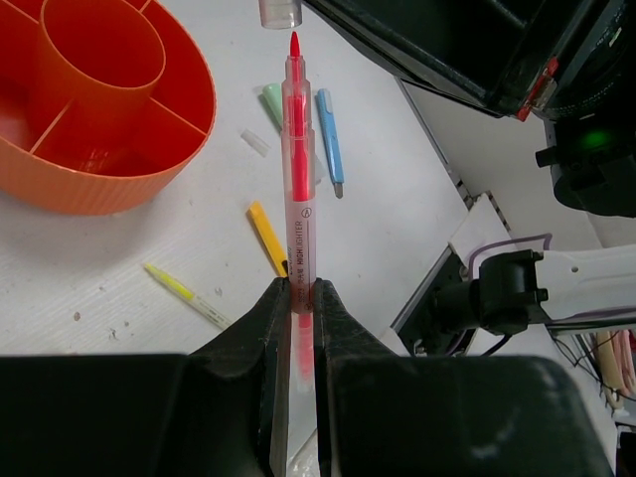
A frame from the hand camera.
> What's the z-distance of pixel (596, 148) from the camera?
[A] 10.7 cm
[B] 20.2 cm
B
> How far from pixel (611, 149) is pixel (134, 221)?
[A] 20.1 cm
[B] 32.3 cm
B
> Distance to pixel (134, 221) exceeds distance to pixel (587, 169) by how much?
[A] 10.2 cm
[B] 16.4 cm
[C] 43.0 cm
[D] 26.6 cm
A
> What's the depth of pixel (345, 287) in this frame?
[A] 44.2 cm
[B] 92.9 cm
A
